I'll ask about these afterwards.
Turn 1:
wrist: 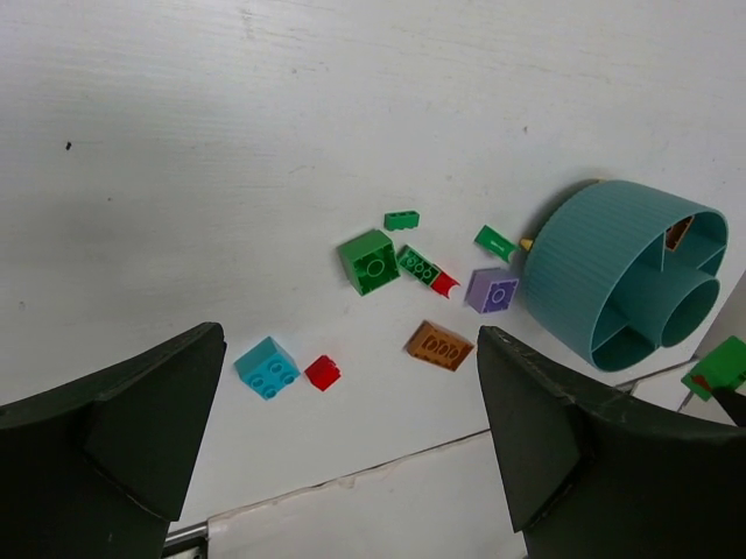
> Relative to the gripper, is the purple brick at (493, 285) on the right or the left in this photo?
Right.
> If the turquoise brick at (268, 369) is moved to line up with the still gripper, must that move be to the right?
Yep.
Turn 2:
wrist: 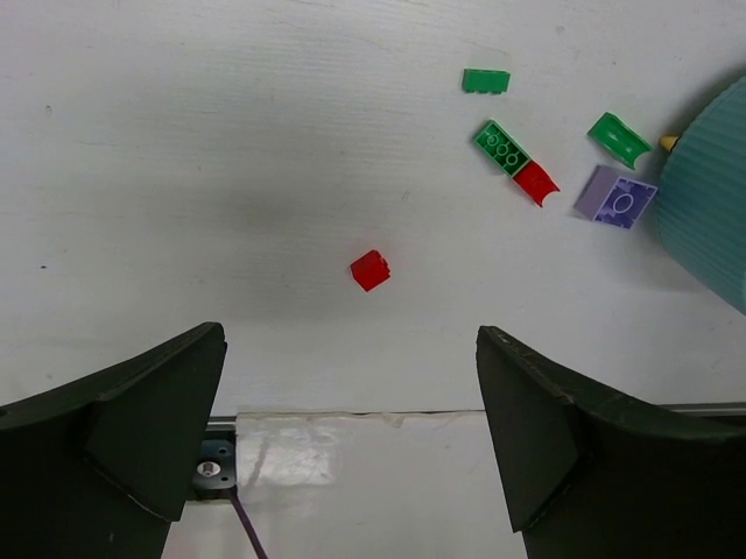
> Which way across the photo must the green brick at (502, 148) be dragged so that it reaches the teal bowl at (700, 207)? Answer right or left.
Right.
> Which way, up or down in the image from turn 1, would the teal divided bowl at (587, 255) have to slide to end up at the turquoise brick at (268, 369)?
Down.
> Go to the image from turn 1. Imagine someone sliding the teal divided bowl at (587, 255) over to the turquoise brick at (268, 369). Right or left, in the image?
Left.
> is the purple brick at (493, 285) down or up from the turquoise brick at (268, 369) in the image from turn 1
Up.
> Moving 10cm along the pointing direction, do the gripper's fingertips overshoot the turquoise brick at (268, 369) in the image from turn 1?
Yep.
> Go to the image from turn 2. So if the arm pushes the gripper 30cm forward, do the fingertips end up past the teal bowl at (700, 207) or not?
Yep.
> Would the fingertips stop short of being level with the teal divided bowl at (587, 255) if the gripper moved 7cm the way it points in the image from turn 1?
Yep.
